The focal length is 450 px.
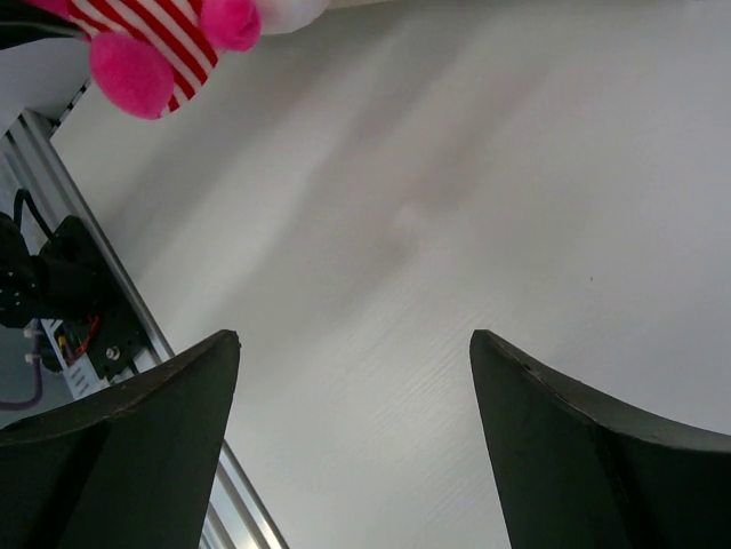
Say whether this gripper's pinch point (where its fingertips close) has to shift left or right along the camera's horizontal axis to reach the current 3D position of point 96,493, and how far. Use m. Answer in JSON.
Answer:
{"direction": "left", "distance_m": 0.038}

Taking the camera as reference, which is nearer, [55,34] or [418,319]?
[55,34]

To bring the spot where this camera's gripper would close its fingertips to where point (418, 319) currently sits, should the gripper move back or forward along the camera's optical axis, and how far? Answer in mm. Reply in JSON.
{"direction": "forward", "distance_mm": 194}

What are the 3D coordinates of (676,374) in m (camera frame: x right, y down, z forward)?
(0.192, 0.059, 0.273)

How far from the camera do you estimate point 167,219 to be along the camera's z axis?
0.465m

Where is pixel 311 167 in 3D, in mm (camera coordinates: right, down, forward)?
(-49, -99, 403)

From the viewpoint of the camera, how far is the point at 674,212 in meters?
0.286

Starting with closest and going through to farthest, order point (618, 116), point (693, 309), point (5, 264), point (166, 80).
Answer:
point (166, 80) → point (693, 309) → point (618, 116) → point (5, 264)

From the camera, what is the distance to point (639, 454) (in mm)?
61

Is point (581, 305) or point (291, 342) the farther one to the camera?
point (291, 342)

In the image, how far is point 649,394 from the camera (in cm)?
27.7

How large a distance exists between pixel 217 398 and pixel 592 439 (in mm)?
95

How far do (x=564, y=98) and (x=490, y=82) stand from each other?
0.189ft

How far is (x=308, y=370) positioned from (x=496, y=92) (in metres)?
0.267

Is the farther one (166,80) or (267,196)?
(267,196)

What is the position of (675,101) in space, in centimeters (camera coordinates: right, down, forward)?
(20.7, -11.8, 29.5)

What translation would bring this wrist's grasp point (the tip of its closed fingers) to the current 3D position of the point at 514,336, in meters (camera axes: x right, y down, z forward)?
(0.108, 0.021, 0.165)

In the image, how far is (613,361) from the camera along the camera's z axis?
287 mm

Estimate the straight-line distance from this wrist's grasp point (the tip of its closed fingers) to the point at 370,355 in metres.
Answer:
0.209

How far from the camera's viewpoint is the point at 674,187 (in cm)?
28.8

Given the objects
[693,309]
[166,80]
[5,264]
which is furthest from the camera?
[5,264]

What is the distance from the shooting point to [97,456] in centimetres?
6.9

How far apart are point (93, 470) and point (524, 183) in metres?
0.318

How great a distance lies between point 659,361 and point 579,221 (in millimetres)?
103

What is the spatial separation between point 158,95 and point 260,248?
0.630ft

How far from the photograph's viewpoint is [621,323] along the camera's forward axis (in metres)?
0.289

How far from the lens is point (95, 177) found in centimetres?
52.1
